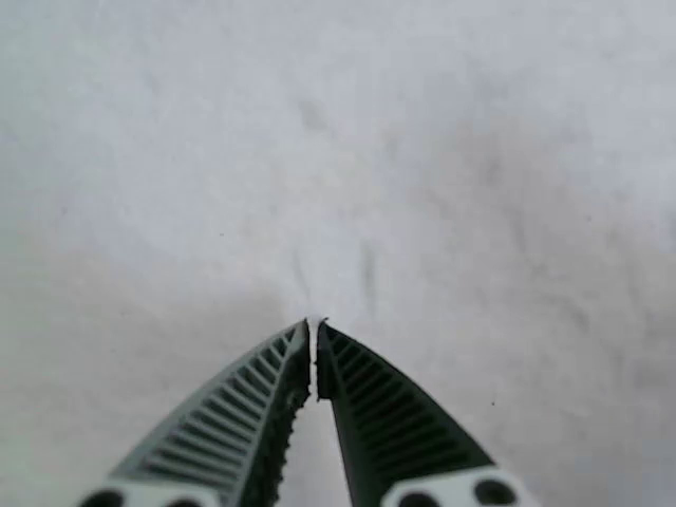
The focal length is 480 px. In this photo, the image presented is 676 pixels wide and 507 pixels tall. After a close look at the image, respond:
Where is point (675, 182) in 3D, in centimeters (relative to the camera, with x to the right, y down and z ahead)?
(9.7, -2.1, 13.7)

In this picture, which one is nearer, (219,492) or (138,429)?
(219,492)

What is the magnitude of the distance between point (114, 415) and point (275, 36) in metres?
0.114

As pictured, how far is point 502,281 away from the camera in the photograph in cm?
13.6

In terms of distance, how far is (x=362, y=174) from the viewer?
0.441 ft

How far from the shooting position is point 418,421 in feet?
0.297

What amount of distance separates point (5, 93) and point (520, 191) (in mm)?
147

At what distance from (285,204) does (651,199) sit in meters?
0.104

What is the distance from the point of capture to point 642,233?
13.7 centimetres

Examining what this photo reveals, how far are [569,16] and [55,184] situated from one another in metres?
0.152

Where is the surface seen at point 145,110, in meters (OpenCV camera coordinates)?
(-0.054, -0.040, 0.133)

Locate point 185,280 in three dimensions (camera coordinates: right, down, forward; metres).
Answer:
(-0.042, 0.007, 0.133)

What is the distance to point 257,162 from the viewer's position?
0.134 m

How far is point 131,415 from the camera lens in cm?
13.3

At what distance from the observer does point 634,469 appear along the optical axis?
0.137 m

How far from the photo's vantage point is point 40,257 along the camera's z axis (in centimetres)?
13.2

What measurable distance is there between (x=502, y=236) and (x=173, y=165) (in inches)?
3.72

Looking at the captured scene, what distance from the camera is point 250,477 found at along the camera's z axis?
8.0cm

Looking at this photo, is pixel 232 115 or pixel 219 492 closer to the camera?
pixel 219 492

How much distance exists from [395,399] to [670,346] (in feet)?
0.305
